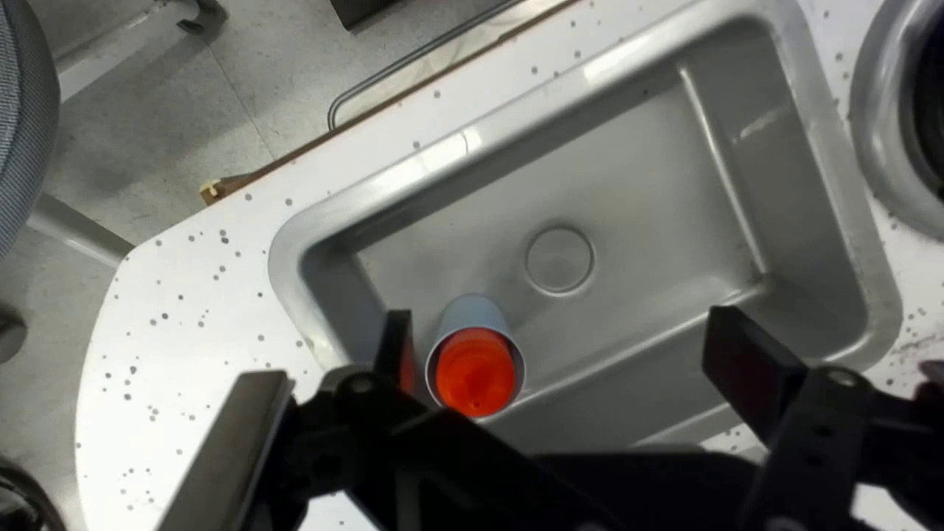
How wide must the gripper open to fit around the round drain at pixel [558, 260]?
3.9 cm
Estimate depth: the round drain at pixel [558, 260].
31.4 cm
